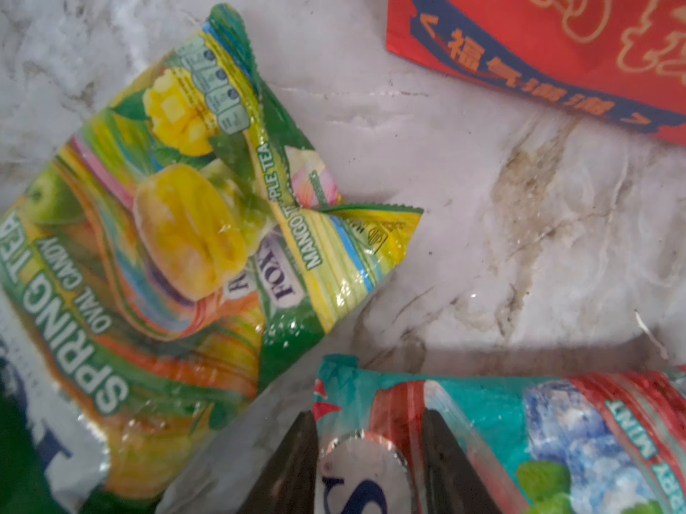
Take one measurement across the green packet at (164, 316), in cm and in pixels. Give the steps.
Actual span ~ 10.0 cm
Endpoints: (31, 183), (250, 402)
Span in pixels = sqrt((250 - 31)**2 + (402 - 183)**2) = 310 px
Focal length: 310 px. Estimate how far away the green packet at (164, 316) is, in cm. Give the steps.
Distance = focal length * actual span / span in pixels = 310 * 10.0 / 310 = 10.0 cm
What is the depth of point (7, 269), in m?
0.097
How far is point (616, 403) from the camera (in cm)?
9.4
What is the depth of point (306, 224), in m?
0.110
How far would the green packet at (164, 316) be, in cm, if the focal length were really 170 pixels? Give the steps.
Distance = focal length * actual span / span in pixels = 170 * 10.0 / 310 = 5.5 cm
